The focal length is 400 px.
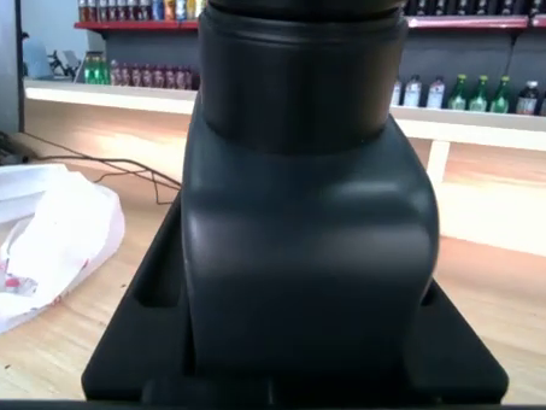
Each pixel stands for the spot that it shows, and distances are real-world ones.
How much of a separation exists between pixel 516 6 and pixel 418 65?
1.324 feet

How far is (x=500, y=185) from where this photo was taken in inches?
20.41

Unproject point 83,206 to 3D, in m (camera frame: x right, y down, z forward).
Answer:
(-0.209, 0.002, 0.417)

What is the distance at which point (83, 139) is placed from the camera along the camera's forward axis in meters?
0.738

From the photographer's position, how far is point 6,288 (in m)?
0.373

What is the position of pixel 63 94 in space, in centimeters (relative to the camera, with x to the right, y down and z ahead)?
(-34.5, -18.2, 61.6)

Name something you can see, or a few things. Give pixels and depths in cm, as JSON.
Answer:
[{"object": "black bottle", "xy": [528, 100], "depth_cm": 163.6}, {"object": "shopping bag", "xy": [40, 247], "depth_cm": 38.7}]

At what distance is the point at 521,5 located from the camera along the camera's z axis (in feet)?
5.308

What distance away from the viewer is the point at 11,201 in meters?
0.485

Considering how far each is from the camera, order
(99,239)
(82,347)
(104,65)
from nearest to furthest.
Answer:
(82,347), (99,239), (104,65)

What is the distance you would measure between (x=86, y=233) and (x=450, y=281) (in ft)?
1.326

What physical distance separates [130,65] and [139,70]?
9.4 cm

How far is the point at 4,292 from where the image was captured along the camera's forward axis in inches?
14.55

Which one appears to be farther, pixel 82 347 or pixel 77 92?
pixel 77 92

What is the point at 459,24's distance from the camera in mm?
1672

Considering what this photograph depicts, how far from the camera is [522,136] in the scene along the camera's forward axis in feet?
1.363

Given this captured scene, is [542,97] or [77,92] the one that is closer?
[77,92]

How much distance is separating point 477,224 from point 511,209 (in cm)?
4.3
